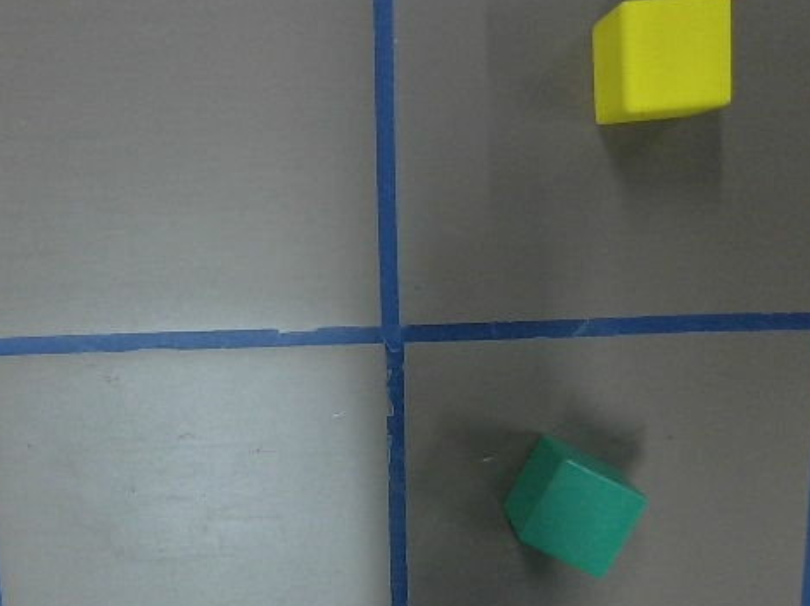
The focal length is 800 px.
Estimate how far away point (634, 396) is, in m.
0.447
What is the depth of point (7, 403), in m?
0.452
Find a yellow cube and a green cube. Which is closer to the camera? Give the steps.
Yellow cube: at (665, 54), depth ≈ 36.6 cm
Green cube: at (574, 505), depth ≈ 40.7 cm
Compare the depths: 36.6 < 40.7
Closer to the camera: yellow cube
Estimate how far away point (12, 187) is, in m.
0.429
